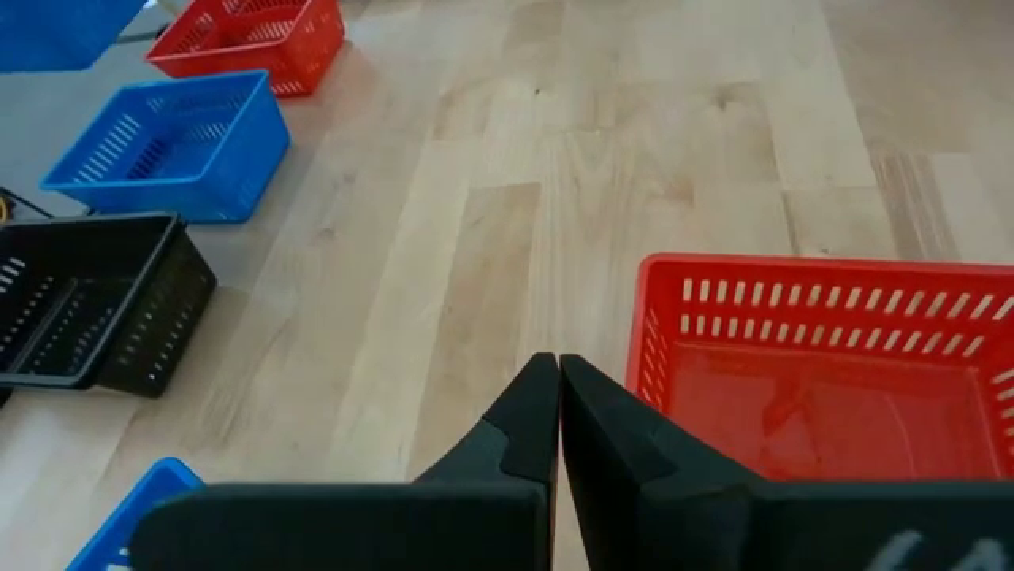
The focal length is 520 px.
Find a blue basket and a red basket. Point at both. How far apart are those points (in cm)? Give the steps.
Blue basket: pixel (181, 148), depth ≈ 43.8 cm
Red basket: pixel (247, 32), depth ≈ 51.6 cm
Difference in the image plane ≈ 14.0 cm
Depth difference = 51.6 - 43.8 = 7.8 cm
Distance = sqrt(difference in the image plane^2 + depth difference^2) = sqrt(14.0^2 + 7.8^2) = 16.0 cm
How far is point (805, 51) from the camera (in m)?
0.34
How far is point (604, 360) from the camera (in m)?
0.26
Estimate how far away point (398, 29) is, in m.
0.48
